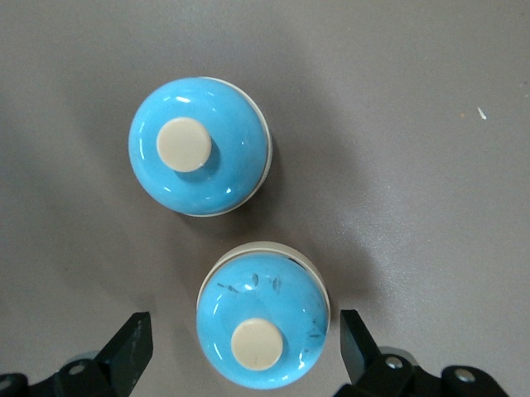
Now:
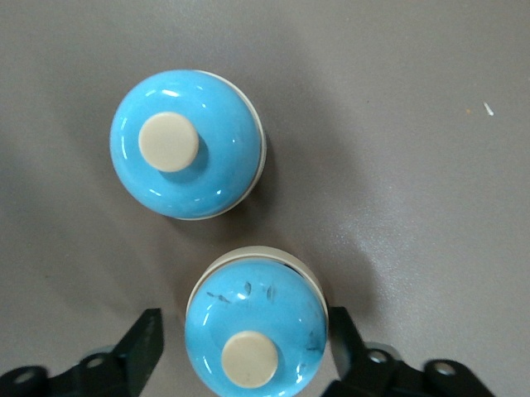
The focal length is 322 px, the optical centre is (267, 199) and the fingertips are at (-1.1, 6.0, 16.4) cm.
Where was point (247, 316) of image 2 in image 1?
[254, 305]
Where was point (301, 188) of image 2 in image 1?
[305, 187]
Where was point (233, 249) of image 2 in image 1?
[241, 244]
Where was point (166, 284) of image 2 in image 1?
[177, 276]
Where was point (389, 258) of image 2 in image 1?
[387, 253]
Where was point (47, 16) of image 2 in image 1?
[68, 26]
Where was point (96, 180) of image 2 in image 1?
[112, 179]
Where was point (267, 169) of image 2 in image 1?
[272, 170]
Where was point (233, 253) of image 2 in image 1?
[242, 247]
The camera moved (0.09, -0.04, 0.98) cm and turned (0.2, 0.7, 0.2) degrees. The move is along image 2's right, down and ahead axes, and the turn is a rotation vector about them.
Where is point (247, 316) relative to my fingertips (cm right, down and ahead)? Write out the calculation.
Match in image 1: (254, 305)
Lens distortion: small
Without the rotation = (254, 305) rotated by (-0.2, -0.7, -0.2) degrees = (250, 306)
Parallax in y = 306 − 316 = -10 px
Pixels from centre = 306 − 199 = 107 px
Depth = (focal length × move down − pixels from centre × move ahead) ÷ parallax = (322 × (-0.04) − 107 × 0.98) ÷ (-10) = (-12.88 − 104.86) ÷ (-10) = -117.74 ÷ (-10) = 11.8 cm
Right of the camera = (x − centre x) × depth ÷ focal length = (247 − 267) × 11.8 ÷ 322 = -0.7 cm
Down from the camera = (y − centre y) × depth ÷ focal length = (316 − 199) × 11.8 ÷ 322 = 4.3 cm
Offset = (right, down, depth) − fingertips = (-0.7, 4.3, 11.8) − (-1.1, 6.0, 16.4) = (0.4, -1.7, -4.6) cm
If I closed now, would that point be between the fingertips? no
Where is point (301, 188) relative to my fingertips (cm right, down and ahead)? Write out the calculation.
Match in image 1: (305, 187)
Lens distortion: small
Without the rotation = (305, 187) rotated by (-0.2, -0.7, -0.2) degrees = (301, 188)
Parallax in x = 301 − 301 = 0 px, too small to triangulate
Depth by eye ≈ 14.6 cm
Right of the camera = (x − centre x) × depth ÷ focal length = (301 − 267) × 14.6 ÷ 322 = 1.5 cm
Down from the camera = (y − centre y) × depth ÷ focal length = (188 − 199) × 14.6 ÷ 322 = -0.5 cm
Offset = (right, down, depth) − fingertips = (1.5, -0.5, 14.6) − (-1.1, 6.0, 16.4) = (2.6, -6.5, -1.8) cm
If I closed now, would that point be between the fingertips? no
